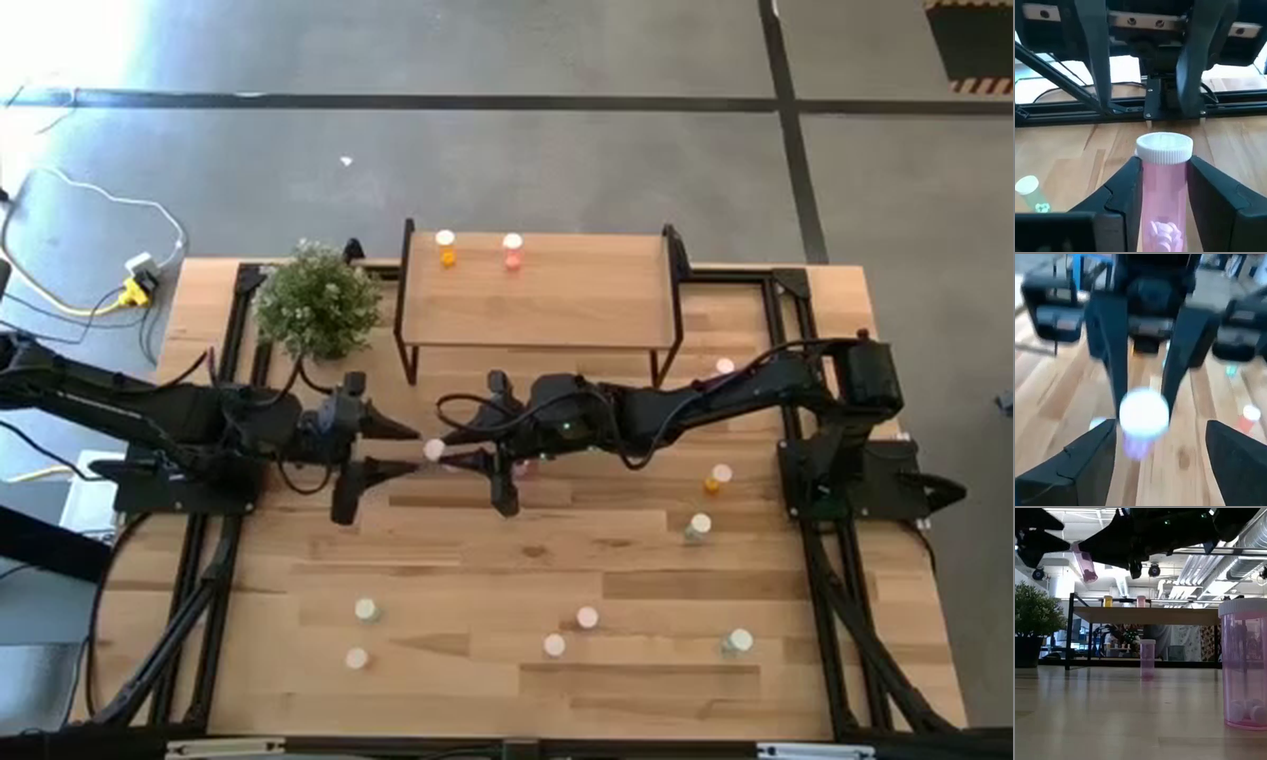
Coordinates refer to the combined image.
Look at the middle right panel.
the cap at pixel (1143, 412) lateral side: left
